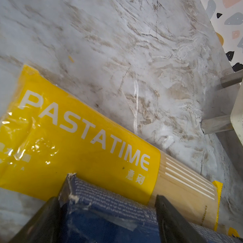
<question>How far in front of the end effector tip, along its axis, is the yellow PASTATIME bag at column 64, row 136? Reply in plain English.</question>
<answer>I'd say 1.4 inches.</answer>
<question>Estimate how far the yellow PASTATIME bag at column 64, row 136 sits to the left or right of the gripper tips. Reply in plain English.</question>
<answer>1.4 inches left, roughly.</answer>
